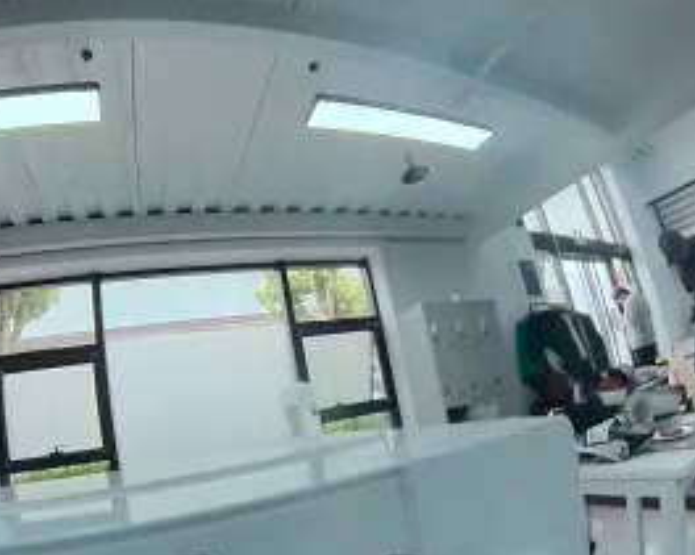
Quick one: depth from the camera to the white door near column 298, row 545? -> 0.090 m.
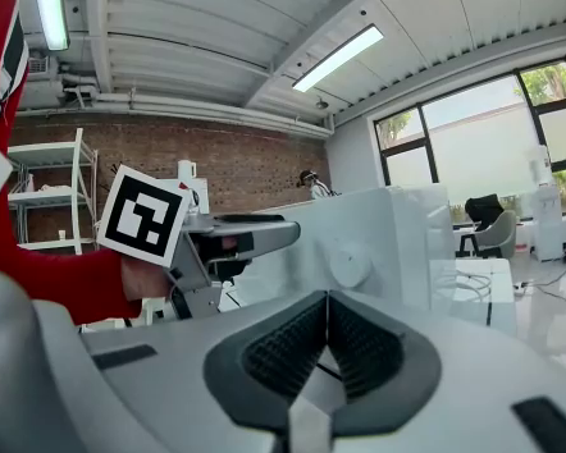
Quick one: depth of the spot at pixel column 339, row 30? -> 1.347 m.
